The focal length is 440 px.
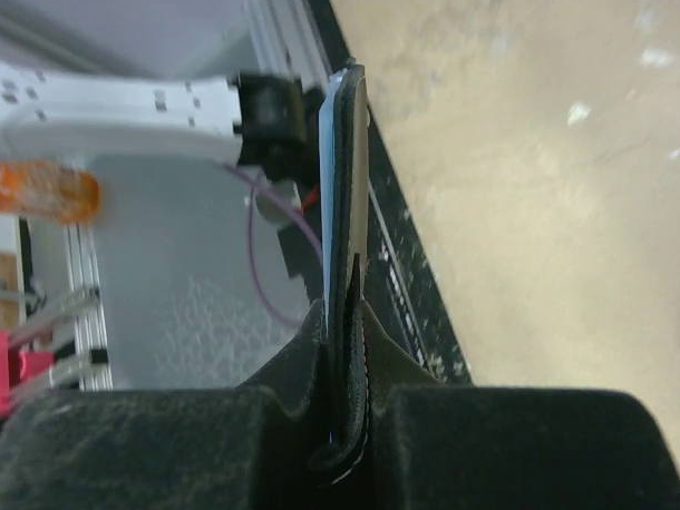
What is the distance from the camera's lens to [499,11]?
444 mm

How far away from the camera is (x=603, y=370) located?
356 millimetres

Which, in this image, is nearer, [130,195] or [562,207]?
[562,207]

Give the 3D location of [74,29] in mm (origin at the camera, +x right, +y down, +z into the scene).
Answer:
(-362, -308, 597)

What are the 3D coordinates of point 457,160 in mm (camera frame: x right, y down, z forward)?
(120, -96, 447)

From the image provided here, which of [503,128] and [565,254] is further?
[503,128]

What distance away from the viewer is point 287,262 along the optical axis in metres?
0.535

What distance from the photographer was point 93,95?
350 mm

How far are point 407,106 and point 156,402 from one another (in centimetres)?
49.3

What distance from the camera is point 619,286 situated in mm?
358

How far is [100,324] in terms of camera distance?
719mm

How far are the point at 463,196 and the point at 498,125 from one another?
7.7 centimetres

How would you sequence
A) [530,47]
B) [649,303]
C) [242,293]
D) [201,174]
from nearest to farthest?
[649,303]
[530,47]
[242,293]
[201,174]

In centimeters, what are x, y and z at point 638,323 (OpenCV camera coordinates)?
(24.2, 5.6, 34.7)

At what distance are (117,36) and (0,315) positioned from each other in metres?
2.324

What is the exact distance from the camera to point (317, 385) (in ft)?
0.260

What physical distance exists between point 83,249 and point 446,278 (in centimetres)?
65.2

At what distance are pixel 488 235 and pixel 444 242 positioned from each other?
4.4 centimetres

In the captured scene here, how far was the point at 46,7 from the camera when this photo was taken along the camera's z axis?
22.11 inches

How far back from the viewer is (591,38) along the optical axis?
0.395 metres

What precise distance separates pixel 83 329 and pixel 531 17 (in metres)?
0.790

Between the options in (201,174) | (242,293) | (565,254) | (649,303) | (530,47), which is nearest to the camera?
(649,303)

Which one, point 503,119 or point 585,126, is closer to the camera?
point 585,126
